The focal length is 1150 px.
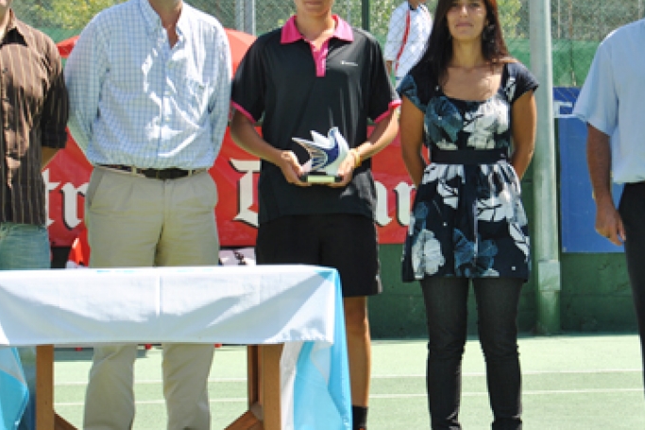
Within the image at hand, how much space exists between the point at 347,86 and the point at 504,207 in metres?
0.84

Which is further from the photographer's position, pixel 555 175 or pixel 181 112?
pixel 555 175

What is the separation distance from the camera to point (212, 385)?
264 inches

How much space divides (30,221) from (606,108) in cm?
242

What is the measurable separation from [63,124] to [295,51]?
101cm

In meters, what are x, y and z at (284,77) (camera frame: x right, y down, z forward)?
(-0.16, -0.58, 4.81)

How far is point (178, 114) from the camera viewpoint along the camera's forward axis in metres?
4.68

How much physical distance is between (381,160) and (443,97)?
3.63 meters

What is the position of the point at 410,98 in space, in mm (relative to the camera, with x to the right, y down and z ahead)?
(369, -488, 4796)

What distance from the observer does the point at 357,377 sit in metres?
4.88

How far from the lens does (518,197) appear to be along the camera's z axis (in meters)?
4.77

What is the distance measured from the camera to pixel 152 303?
3530 mm

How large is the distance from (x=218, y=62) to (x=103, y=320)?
5.53ft

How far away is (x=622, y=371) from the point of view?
22.9 ft

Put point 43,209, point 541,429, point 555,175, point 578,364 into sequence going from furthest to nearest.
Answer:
point 555,175
point 578,364
point 541,429
point 43,209

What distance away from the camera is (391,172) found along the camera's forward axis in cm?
837

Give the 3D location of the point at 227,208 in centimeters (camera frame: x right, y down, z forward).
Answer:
(-68, -5, 824)

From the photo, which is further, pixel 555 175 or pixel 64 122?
pixel 555 175

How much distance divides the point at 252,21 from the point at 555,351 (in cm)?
428

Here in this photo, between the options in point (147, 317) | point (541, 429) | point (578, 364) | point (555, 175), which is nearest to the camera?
point (147, 317)

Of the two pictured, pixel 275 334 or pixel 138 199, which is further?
pixel 138 199

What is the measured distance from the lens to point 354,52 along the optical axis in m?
4.90

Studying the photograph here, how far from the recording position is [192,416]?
4.69 metres
